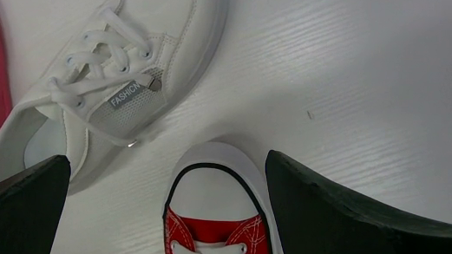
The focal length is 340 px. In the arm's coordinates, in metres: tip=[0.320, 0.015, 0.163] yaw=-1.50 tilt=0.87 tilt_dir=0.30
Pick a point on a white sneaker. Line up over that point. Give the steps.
White sneaker: at (145, 48)
Where the gripper would land: (218, 133)
Error right in the picture ≈ -0.041 m
Error up in the picture ≈ 0.064 m
Picture right, in the arm's axes = (cos(yaw), sin(yaw)) = (cos(-1.50), sin(-1.50)) = (0.071, -0.997)
Picture up, in the arm's axes = (-sin(yaw), cos(yaw)) = (0.997, 0.071)
Move = error right * picture right + error up * picture up = -0.041 * (0.071, -0.997) + 0.064 * (0.997, 0.071) = (0.061, 0.045) m
New position = tip + move = (0.320, 0.015) + (0.061, 0.045) = (0.381, 0.060) m
Distance to move = sqrt(0.061^2 + 0.045^2) = 0.076 m
Already lined up (within 0.02 m)? 0.076 >= 0.02, so no
